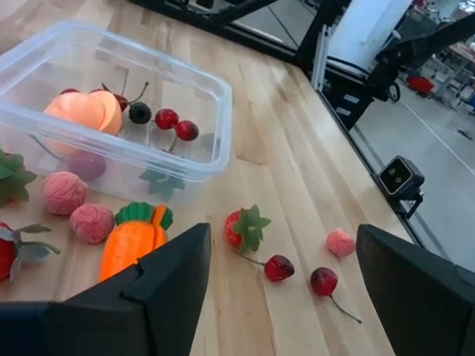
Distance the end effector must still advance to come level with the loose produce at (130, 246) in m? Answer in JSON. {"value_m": 0.069}
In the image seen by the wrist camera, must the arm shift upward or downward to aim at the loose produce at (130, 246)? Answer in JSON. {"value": "down"}
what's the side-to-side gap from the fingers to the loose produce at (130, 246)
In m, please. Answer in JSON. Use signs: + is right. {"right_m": -0.086}
